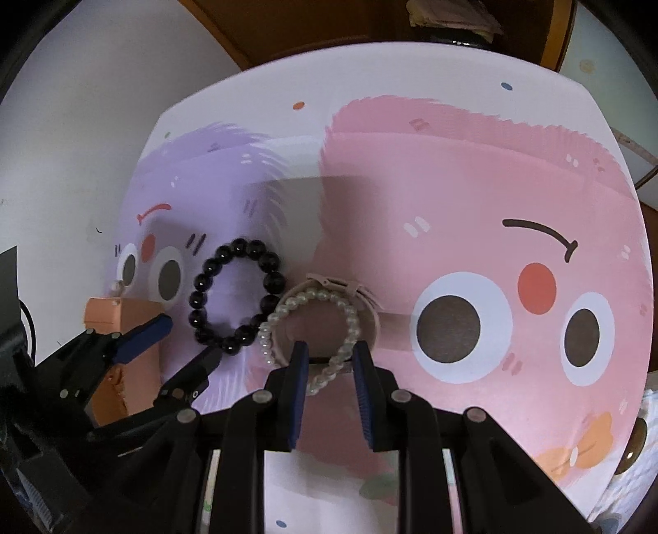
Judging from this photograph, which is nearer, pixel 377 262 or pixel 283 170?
pixel 377 262

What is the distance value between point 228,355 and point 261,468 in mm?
131

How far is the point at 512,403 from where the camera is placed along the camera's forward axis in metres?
0.12

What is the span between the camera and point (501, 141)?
0.14 meters

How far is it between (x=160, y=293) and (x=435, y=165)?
0.27m

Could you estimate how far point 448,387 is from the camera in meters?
0.13

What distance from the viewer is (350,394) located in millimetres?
147

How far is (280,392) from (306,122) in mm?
210

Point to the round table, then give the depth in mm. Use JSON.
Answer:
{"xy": [452, 82], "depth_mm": 155}

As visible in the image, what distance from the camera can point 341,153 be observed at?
0.571 ft

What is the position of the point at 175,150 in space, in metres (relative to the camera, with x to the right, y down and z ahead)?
(-0.199, -0.172, 0.247)

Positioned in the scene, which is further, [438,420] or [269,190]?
[269,190]

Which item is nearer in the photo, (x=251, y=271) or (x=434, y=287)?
(x=434, y=287)

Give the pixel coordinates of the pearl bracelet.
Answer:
[313, 329]

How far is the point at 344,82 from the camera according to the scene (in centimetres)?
18.5

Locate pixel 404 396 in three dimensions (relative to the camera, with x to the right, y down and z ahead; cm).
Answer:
(2.5, 3.8, 7.7)

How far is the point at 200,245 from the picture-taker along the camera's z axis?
202 millimetres

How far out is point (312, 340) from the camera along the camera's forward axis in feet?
0.52

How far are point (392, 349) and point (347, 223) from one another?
8.6cm
